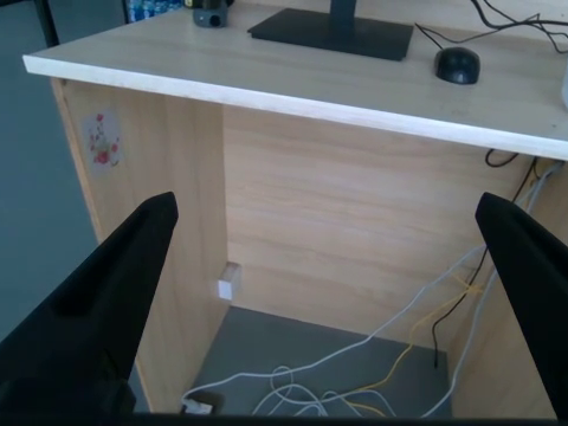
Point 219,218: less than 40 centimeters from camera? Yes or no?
No
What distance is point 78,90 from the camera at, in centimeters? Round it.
47 centimeters
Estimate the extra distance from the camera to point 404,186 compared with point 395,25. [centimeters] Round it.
26 centimeters
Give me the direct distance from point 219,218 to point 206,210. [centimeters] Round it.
9 centimeters
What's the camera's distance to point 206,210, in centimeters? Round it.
92 centimeters
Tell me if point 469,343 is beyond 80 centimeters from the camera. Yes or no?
Yes
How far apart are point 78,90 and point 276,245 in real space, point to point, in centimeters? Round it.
70 centimeters
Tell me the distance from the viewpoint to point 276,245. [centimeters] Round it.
108 centimeters
